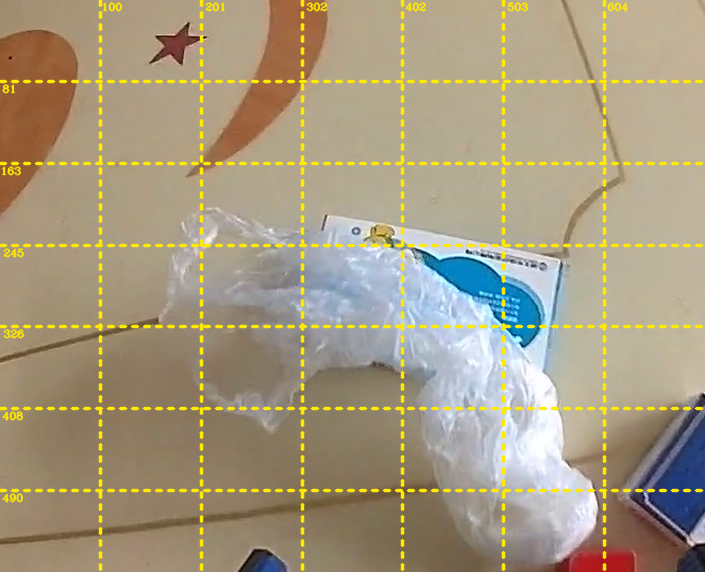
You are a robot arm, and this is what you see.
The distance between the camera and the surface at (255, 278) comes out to 22.9 cm.
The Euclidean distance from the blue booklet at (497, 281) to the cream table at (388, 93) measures 13.4 cm.
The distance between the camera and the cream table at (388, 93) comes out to 33.1 cm.
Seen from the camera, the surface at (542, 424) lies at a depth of 21.7 cm.
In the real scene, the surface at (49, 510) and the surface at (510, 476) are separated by 23.7 cm, point to point.
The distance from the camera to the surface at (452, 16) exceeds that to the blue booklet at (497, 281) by 8.4 cm.
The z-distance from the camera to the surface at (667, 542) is 23.2 cm.
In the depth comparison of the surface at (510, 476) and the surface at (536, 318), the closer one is the surface at (510, 476).
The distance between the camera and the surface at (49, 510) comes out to 27.9 cm.
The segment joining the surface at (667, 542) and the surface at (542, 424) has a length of 9.6 cm.
